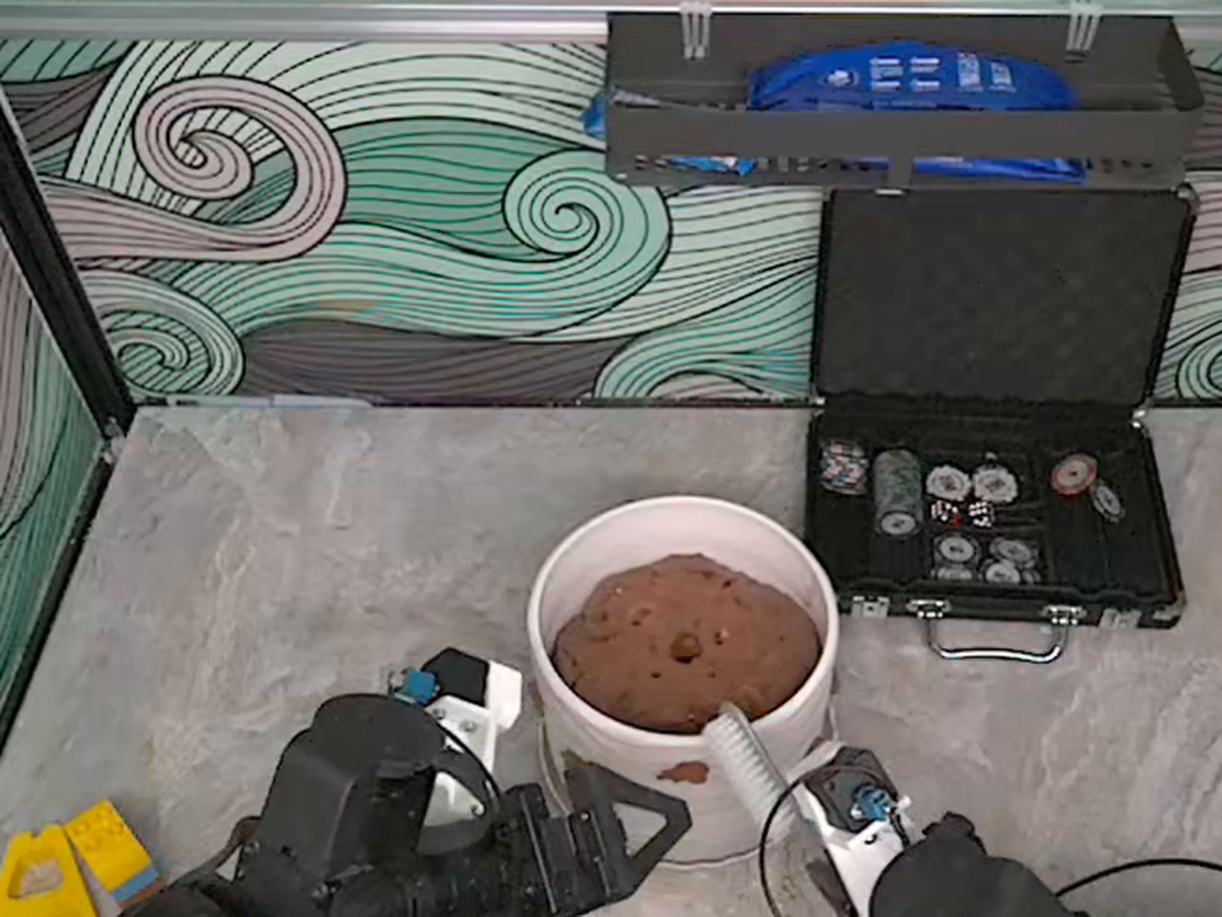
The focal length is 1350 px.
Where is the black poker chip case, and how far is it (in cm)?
(982, 453), 118.5 cm
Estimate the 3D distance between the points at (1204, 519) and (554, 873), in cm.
74.1
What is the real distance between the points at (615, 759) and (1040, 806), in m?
0.335
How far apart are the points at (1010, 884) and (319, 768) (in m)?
0.282
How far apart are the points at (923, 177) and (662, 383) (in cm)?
41.4
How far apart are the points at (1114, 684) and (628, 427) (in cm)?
47.4
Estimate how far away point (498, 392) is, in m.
1.263
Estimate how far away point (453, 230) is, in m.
1.140
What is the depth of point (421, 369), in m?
1.231
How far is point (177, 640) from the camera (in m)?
1.069
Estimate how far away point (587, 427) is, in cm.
122.6
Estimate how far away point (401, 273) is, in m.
1.173
